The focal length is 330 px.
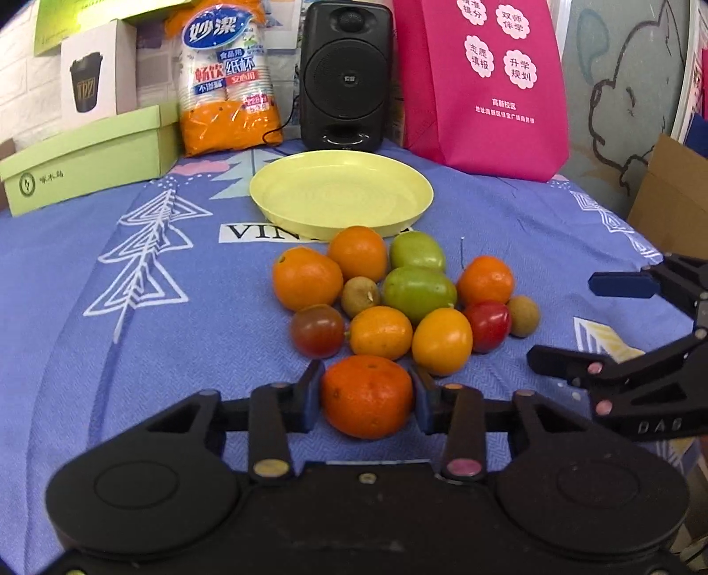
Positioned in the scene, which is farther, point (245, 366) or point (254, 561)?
point (245, 366)

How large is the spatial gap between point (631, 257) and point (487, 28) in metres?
0.407

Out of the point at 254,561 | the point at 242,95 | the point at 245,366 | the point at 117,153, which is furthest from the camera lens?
the point at 242,95

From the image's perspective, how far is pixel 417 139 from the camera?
42.2 centimetres

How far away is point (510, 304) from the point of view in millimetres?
198

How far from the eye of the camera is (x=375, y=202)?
327mm

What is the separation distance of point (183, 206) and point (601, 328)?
393mm

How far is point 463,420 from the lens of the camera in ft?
0.262

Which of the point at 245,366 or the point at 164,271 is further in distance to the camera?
the point at 164,271

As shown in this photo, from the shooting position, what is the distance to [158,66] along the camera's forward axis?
1.164 feet

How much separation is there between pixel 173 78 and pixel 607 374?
56.8cm

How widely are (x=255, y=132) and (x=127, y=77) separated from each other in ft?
0.768

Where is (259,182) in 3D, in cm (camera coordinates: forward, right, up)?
(31.7, -11.0, 11.3)

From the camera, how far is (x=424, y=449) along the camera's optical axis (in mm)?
138

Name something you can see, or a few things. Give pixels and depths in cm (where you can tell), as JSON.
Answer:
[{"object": "dark tomato", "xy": [317, 331], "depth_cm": 16.8}, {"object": "cardboard box", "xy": [673, 199]}, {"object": "black speaker", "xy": [348, 75], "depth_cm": 37.4}, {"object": "red tomato", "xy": [487, 325], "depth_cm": 17.4}, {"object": "pink bag", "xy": [487, 80], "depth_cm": 39.9}, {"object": "empty yellow plate", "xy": [341, 193], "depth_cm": 33.7}]

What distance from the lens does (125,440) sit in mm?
56

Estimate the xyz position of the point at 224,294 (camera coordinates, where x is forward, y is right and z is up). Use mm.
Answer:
(203, -93, -2)

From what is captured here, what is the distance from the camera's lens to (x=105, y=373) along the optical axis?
0.137m
